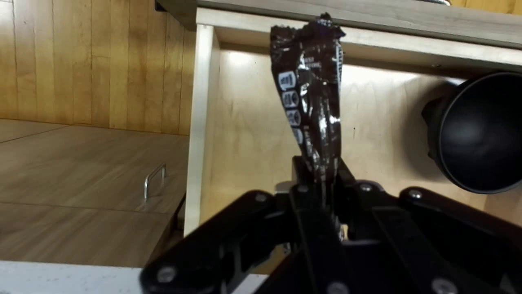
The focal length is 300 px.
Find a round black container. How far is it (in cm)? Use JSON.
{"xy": [481, 134], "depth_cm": 32.7}
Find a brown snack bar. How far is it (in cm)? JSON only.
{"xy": [314, 89], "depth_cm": 12.5}
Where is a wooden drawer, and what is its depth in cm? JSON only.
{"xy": [244, 122], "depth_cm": 34.0}
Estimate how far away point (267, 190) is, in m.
0.352
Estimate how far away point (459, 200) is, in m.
0.371
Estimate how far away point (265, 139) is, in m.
0.345
